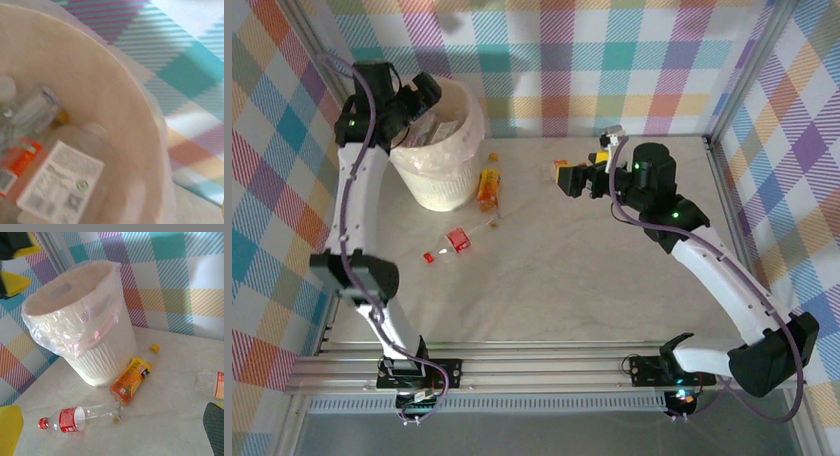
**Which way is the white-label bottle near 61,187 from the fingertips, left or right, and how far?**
1.9 in to the left

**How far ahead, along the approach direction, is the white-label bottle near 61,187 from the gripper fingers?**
4.4 in

